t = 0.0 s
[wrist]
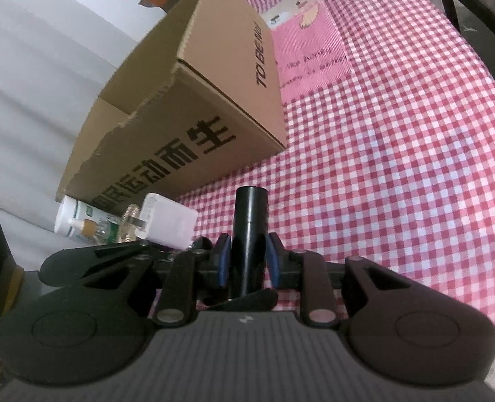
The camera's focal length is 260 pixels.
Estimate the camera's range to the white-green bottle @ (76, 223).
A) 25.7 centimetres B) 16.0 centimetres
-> A
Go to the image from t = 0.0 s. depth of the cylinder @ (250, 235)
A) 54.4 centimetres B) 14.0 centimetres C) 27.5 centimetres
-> B
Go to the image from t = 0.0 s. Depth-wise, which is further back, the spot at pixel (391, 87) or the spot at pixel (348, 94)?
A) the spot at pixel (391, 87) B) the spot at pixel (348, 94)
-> B
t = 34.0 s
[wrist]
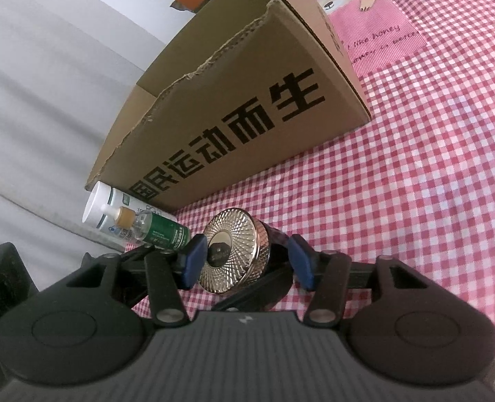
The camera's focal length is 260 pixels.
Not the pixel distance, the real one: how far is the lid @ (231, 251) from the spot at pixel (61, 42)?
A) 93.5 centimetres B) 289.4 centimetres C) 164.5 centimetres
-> C
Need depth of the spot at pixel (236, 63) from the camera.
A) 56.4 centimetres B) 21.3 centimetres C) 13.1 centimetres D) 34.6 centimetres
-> C
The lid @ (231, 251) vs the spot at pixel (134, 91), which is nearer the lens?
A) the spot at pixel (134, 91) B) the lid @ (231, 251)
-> B
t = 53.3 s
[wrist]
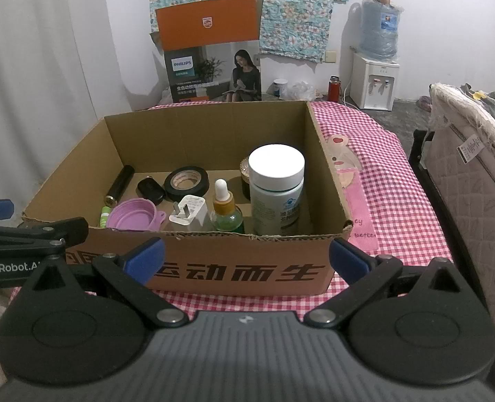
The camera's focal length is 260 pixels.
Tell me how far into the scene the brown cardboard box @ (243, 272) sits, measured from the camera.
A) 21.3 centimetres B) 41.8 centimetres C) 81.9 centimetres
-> A
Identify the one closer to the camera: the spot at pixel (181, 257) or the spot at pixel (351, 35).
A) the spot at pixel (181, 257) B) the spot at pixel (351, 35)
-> A
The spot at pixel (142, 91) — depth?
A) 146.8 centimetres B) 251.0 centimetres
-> A
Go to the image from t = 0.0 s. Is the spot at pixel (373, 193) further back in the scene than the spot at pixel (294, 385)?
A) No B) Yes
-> B
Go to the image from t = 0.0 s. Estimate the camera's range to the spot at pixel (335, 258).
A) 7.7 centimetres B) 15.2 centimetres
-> B
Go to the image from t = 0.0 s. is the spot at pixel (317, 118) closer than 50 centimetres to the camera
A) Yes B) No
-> A
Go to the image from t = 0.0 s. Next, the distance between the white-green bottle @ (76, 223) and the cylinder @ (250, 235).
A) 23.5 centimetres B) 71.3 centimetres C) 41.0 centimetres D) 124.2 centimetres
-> A
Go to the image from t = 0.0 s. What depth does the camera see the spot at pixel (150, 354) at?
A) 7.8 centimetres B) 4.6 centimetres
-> B
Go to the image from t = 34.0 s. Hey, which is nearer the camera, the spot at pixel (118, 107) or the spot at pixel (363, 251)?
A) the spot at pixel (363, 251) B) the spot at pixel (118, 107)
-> A
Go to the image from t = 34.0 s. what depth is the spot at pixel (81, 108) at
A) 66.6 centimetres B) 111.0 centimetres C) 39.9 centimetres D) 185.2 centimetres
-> B
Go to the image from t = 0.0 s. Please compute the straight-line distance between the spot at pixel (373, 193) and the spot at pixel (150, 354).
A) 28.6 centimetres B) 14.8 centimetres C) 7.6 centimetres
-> B
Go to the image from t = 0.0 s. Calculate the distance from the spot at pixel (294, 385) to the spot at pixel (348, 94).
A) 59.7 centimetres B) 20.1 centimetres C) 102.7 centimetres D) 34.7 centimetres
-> B
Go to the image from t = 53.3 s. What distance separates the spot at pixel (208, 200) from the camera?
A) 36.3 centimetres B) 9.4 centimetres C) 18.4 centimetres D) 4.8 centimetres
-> A
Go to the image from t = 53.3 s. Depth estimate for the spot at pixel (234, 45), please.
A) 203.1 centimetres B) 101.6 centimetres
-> B
